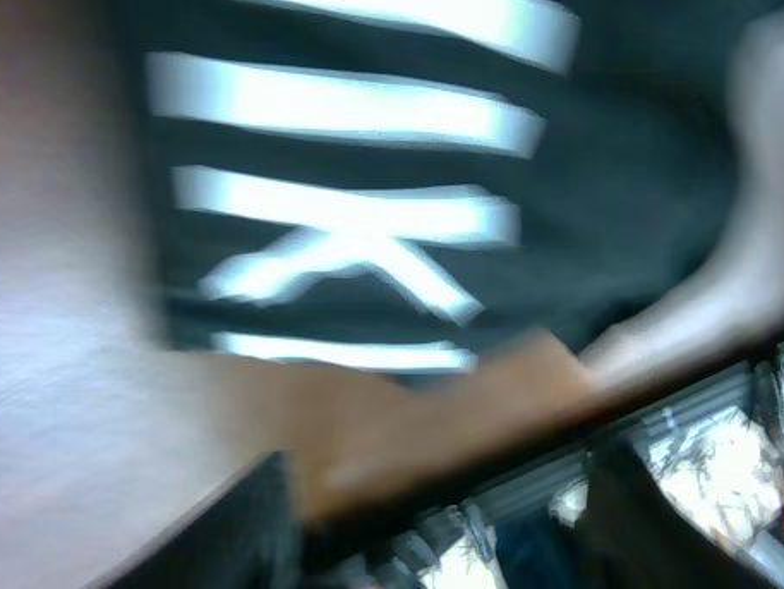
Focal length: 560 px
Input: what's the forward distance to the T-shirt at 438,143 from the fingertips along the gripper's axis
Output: 5.7 inches
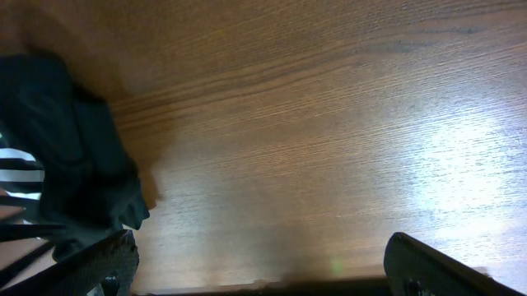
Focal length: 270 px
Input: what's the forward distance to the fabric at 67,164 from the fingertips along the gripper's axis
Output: 8.0 inches
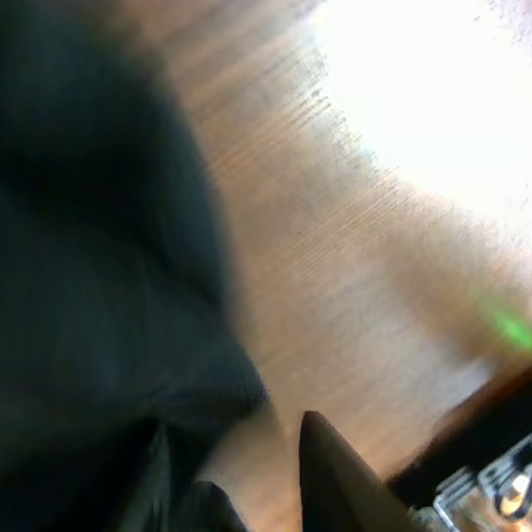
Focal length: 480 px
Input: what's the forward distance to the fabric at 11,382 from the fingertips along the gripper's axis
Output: 2.2 inches
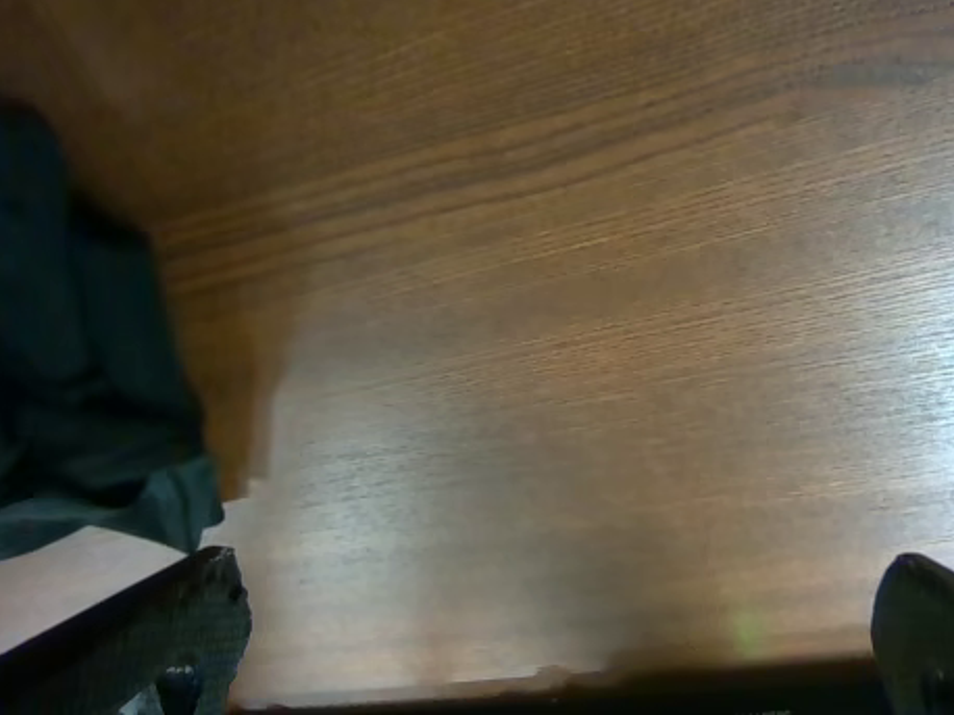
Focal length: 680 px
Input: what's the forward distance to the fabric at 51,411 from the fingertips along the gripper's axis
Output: 7.9 inches
